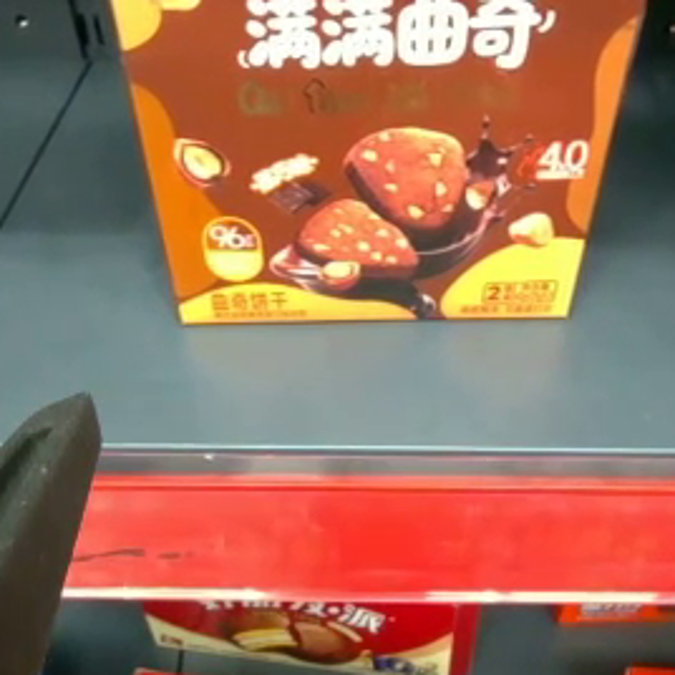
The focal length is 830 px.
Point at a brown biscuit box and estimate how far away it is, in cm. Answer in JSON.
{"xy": [374, 127], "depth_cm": 22.1}
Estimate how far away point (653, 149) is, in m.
0.353
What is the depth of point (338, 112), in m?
0.217
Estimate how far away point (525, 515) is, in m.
0.239
